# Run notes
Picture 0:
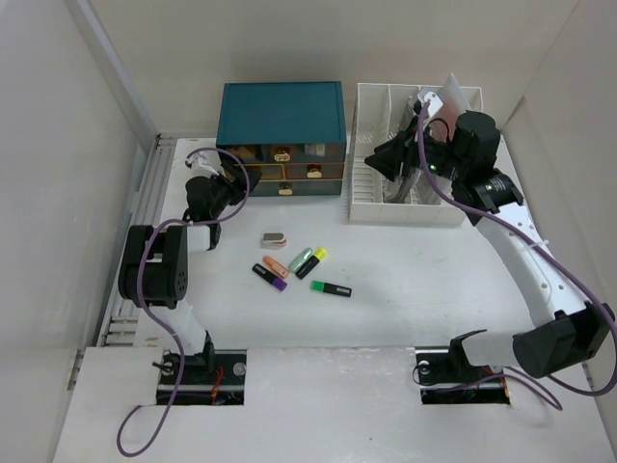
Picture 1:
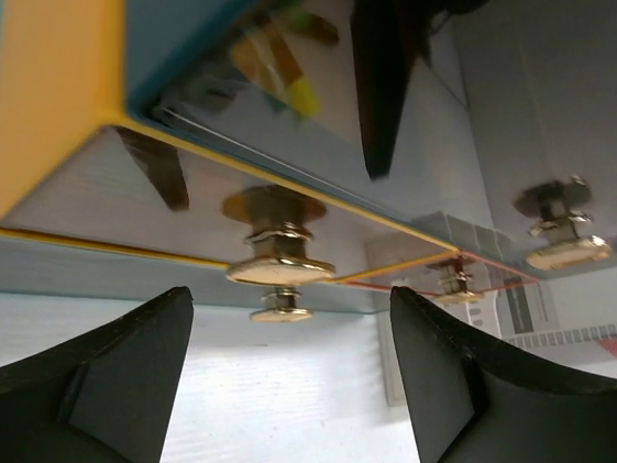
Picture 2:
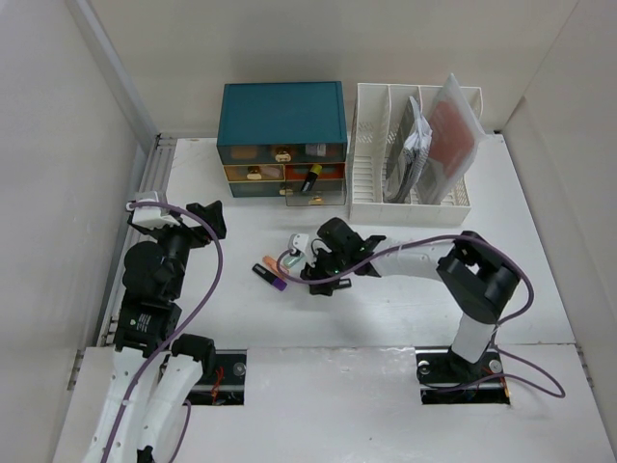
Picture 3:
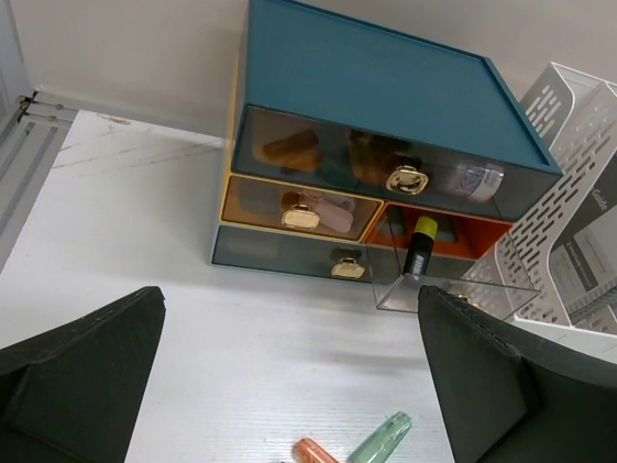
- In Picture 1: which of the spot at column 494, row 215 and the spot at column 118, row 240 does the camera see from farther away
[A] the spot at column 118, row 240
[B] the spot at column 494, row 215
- B
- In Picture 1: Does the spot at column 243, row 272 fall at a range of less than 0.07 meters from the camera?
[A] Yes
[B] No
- B
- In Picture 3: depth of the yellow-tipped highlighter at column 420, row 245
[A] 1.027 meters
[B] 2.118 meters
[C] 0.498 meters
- C
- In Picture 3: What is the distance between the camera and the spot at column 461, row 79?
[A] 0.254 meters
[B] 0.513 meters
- B
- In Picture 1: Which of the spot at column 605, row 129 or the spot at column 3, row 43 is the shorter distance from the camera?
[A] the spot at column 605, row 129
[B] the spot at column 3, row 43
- A
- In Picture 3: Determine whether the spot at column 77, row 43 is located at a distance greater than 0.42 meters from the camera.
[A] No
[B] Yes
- B
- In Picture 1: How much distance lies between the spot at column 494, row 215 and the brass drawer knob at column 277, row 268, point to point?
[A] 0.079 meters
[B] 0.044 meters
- A
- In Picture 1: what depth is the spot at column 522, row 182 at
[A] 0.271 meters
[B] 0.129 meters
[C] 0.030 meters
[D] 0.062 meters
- B
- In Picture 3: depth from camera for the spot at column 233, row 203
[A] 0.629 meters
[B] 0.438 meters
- B
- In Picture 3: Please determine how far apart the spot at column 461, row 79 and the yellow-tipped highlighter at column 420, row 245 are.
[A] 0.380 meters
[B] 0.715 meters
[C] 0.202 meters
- C
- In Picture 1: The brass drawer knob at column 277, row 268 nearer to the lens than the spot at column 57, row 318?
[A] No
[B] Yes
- B
